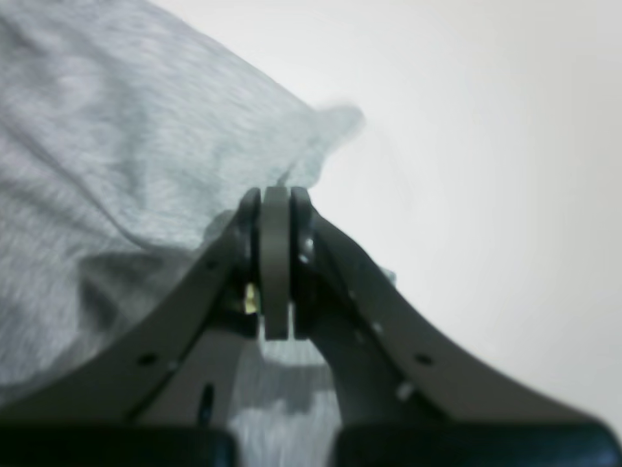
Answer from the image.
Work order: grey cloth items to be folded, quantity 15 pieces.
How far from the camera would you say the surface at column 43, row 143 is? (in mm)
155
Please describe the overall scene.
A piece of grey fabric lies on a plain, pale surface, extending across the left and lower parts of the view. A dark gripper reaches in from the bottom of the image, with its tips at the cloth. The right side of the surface is largely empty.
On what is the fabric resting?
The fabric is resting on a plain, pale surface.
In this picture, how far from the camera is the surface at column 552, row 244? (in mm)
259
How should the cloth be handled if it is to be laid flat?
It should be grasped gently near an edge and drawn out slowly so that the folds open without bunching.
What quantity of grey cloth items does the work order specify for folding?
The work order specifies 15 pieces.
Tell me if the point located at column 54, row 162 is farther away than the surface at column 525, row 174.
no
